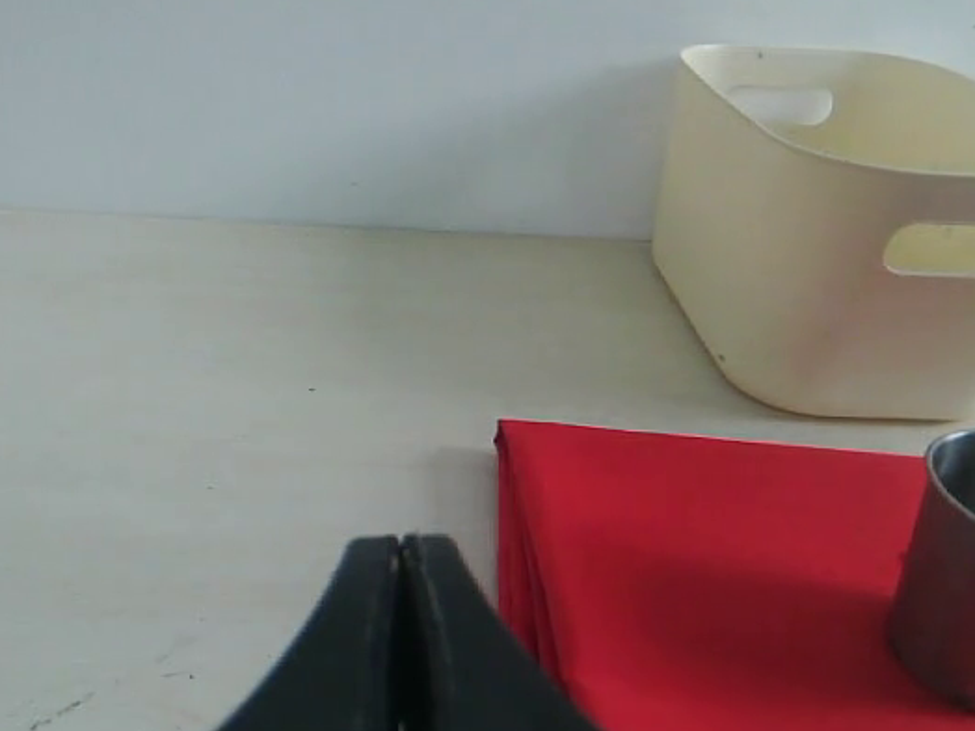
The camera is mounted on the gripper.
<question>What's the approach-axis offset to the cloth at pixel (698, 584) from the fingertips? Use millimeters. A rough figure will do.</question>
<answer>197 millimetres</answer>
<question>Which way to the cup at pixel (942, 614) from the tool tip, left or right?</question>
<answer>Right</answer>
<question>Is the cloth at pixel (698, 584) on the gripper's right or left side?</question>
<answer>Right</answer>
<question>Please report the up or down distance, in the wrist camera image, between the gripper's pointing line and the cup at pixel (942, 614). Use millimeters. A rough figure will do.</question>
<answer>115 millimetres down</answer>
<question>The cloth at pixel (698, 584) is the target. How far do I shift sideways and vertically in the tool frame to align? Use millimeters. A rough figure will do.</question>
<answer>114 millimetres right, 132 millimetres down</answer>
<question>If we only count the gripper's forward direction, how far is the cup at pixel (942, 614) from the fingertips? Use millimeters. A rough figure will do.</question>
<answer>156 millimetres</answer>
